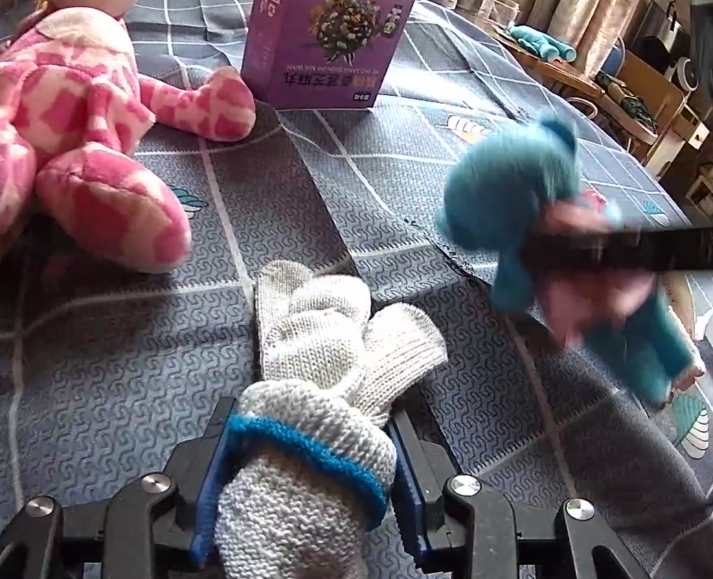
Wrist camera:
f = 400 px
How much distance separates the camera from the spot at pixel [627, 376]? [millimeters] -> 144 millimeters
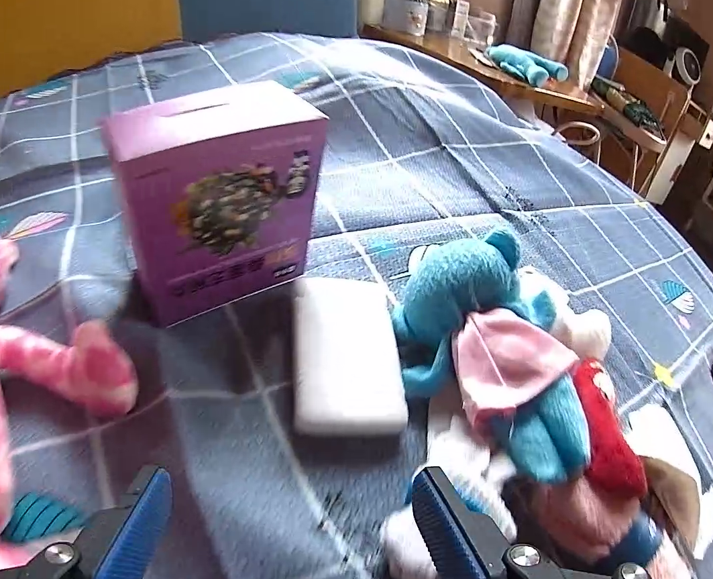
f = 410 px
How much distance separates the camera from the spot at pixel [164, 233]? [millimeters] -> 181 millimeters
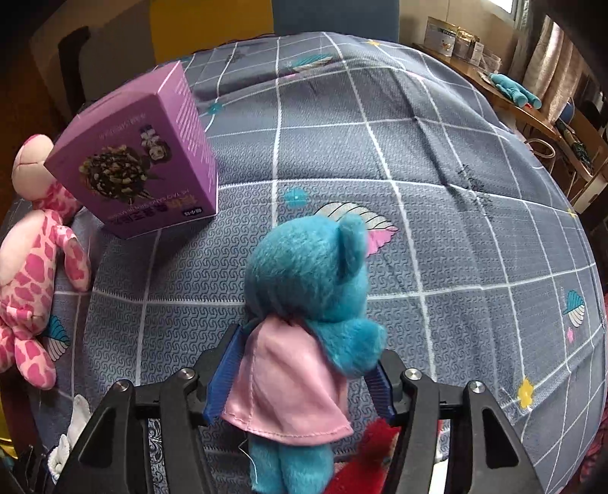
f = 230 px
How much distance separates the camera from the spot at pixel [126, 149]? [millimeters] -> 95 millimeters
